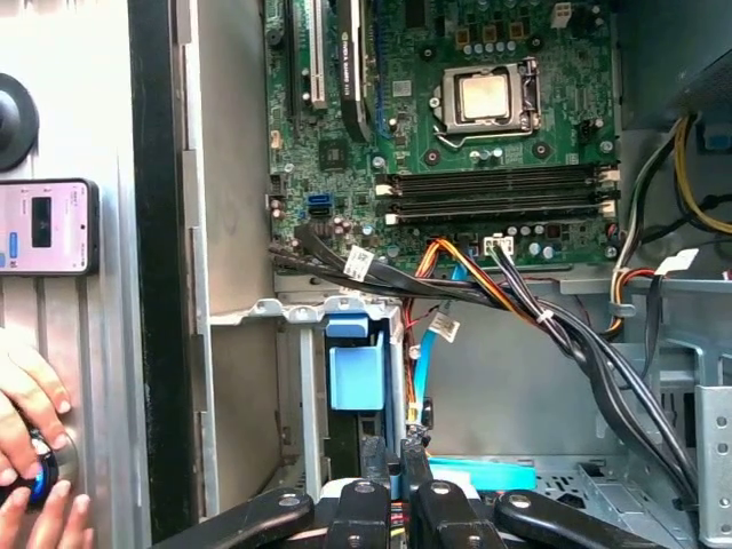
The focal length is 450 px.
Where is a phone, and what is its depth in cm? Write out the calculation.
Pixel: (46, 224)
Edges: (49, 180), (49, 276)
Size in pixels = 276 - 180 = 96 px
Real size ≈ 7.9 cm
Distance = focal length · real size / size in pixels = 450 · 7.9 / 96 = 37.0 cm
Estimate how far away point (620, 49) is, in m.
0.314
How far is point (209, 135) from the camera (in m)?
0.249
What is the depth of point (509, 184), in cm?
31.1
